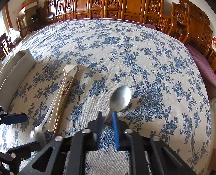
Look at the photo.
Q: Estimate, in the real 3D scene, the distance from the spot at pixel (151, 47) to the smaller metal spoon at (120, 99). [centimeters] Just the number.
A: 22.7
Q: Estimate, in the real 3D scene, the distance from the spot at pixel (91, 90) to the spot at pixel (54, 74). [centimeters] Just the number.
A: 10.4
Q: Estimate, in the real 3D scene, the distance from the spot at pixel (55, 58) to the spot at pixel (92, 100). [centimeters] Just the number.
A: 17.6
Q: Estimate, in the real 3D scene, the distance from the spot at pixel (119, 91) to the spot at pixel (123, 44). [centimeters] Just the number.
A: 16.9
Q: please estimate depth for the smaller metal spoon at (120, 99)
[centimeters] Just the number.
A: 13.1
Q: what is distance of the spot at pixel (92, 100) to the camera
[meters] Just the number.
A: 0.141
